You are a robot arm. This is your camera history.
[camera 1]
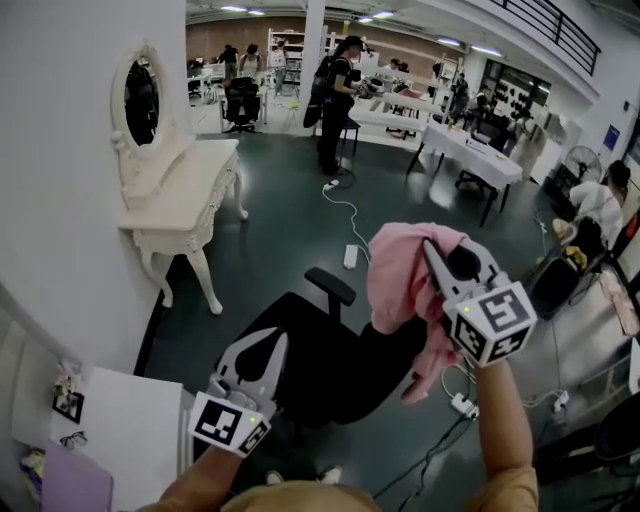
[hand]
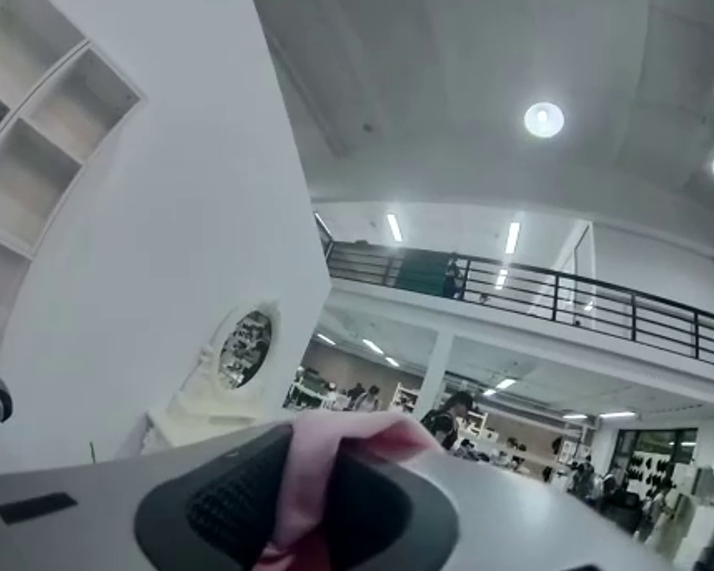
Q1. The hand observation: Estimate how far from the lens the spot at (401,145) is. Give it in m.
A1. 5.24 m.

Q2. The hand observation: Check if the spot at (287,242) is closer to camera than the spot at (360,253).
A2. Yes.

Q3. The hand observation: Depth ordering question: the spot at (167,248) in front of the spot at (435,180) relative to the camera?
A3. Yes.

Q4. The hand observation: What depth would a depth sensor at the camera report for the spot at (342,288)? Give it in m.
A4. 4.60 m.

